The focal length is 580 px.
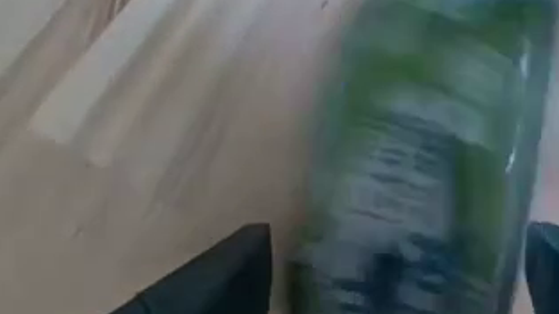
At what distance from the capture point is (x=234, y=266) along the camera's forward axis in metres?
0.085

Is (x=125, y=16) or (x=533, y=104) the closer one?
(x=533, y=104)

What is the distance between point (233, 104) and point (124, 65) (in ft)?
0.094

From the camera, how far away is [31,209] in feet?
0.422

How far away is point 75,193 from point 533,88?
0.098 m

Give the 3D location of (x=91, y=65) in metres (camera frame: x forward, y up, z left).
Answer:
(0.147, 0.022, 0.045)

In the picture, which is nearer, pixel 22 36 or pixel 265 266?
pixel 265 266

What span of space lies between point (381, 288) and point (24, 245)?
0.077 metres

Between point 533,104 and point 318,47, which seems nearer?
point 533,104

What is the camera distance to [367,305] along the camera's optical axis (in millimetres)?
90

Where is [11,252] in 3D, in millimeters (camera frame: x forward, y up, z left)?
(124, -19, 53)

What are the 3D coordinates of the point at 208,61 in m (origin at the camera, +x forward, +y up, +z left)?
(0.160, 0.026, 0.019)

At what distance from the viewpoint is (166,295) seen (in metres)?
0.077

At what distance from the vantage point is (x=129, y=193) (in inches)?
5.41

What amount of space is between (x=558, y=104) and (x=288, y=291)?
0.441 feet

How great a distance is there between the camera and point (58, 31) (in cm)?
14.7

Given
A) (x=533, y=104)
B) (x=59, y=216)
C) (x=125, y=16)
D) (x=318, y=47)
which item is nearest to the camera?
(x=533, y=104)

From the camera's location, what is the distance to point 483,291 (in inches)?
3.31

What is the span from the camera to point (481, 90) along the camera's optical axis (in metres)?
0.080

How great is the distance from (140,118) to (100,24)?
2.7 cm

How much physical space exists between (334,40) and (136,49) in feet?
0.198

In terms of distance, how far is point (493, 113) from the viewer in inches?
3.12

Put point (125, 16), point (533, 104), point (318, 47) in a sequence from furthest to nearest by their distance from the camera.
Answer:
point (318, 47) > point (125, 16) > point (533, 104)
